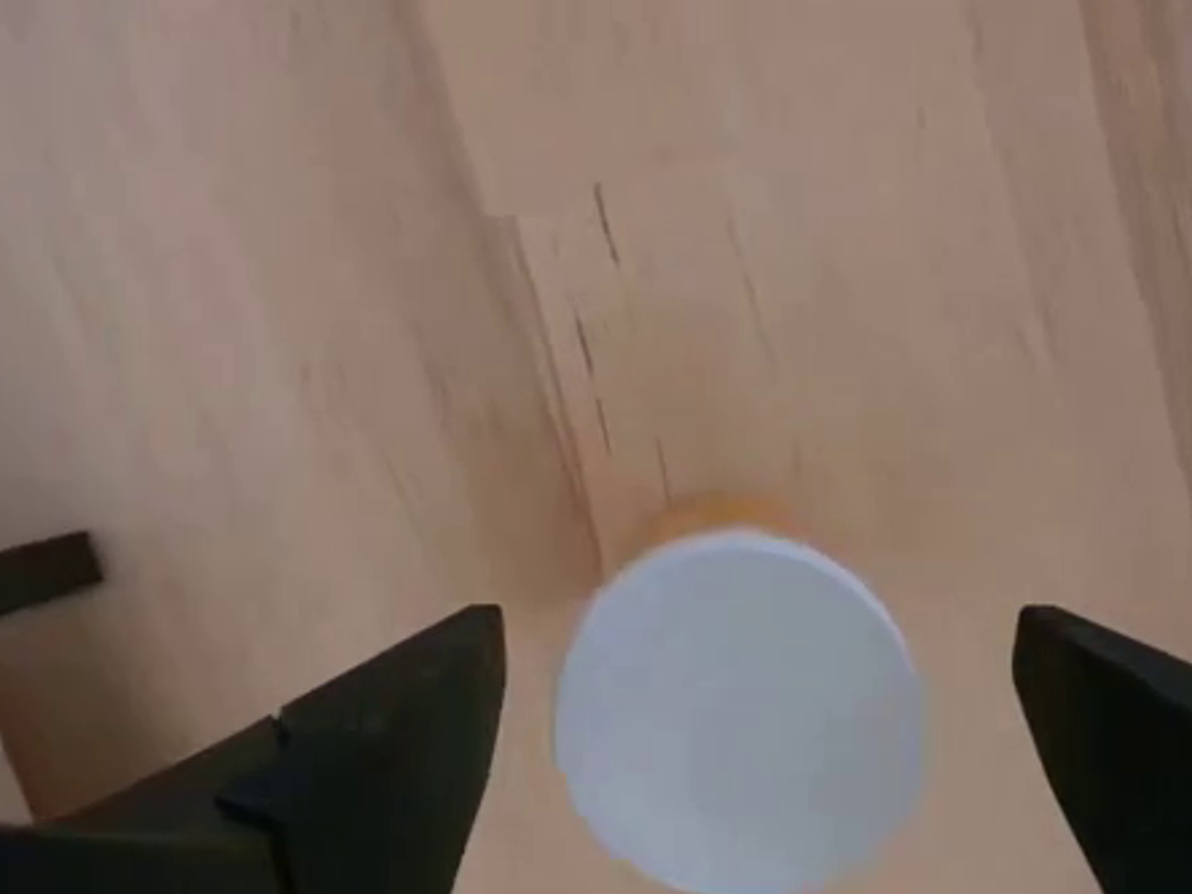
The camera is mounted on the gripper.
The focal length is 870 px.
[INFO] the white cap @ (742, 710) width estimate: 4.5 cm
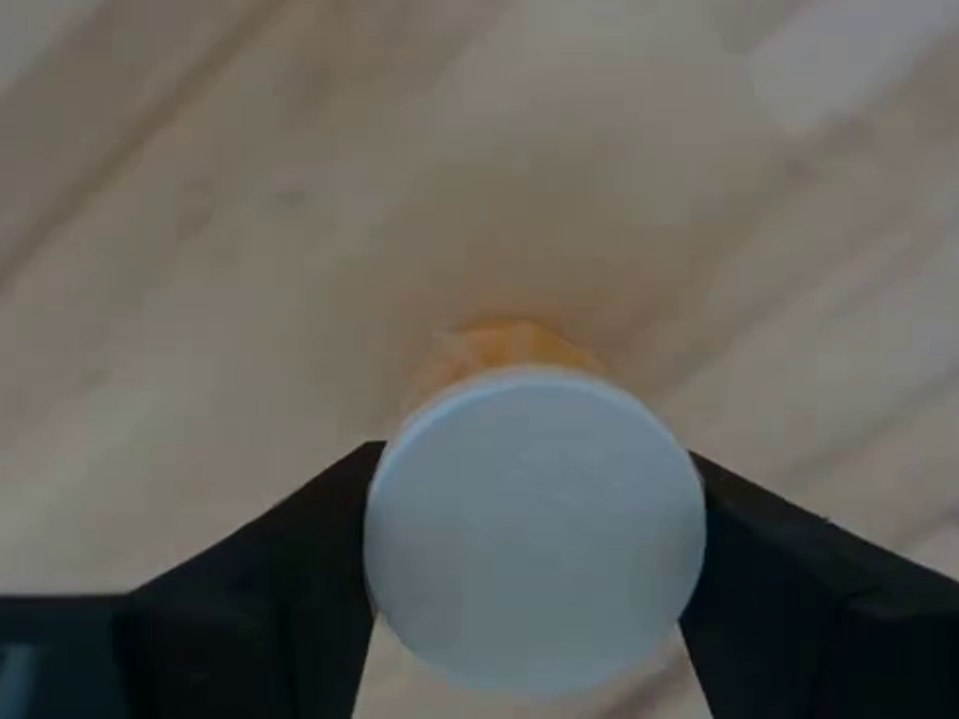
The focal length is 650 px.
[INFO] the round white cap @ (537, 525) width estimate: 4.3 cm
